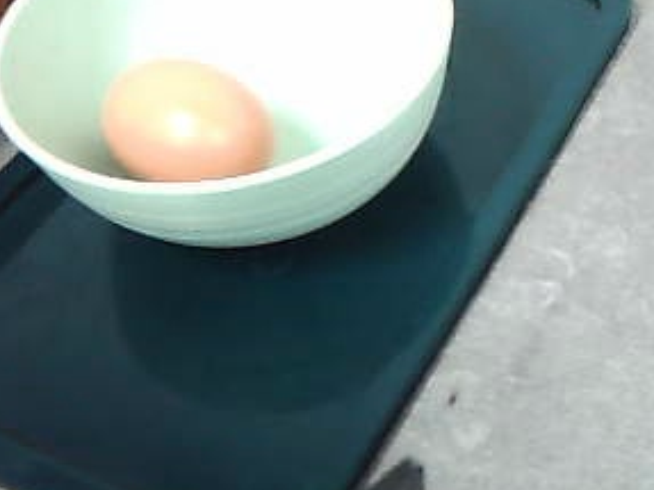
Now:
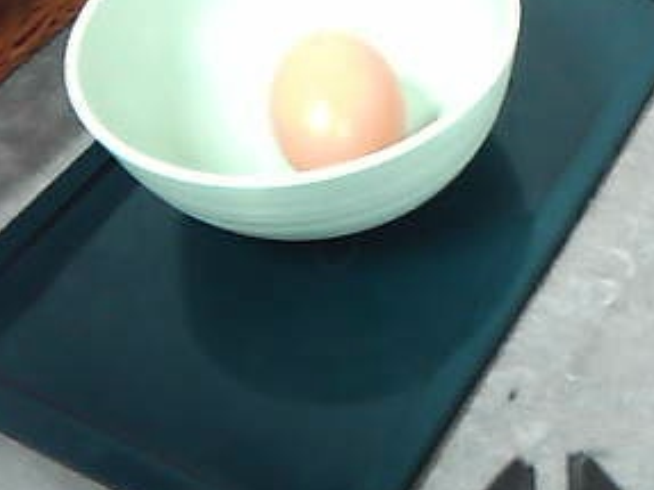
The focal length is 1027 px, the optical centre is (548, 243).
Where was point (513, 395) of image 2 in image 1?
[454, 398]
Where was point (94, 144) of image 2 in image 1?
[18, 154]
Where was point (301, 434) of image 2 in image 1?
[238, 444]
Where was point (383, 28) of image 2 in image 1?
[317, 31]
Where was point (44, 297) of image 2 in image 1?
out of view
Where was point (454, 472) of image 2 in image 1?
hidden
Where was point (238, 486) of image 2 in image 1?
out of view
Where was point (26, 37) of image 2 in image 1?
out of view
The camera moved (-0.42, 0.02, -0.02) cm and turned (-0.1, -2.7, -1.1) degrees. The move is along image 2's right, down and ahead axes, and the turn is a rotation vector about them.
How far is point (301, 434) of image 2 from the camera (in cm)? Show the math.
Match in image 1: (238, 444)
Lens distortion: small
Corrected for the turn = (238, 444) rotated by (0.1, 2.7, 1.1) degrees = (286, 434)
Disparity in x = 286 - 301 = -15 px
Pixels from centre = 286 - 548 = -262 px
Depth = (focal length × move right - pixels from centre × move ahead) / disparity = (1027 × (-0.42) - (-262) × (-0.02)) / (-15) = (-431.34 - 5.24) / (-15) = -436.58 / (-15) = 29.1 cm
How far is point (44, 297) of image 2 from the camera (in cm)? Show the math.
Match in image 1: out of view, so can't triangulate
Depth ≈ 32.0 cm
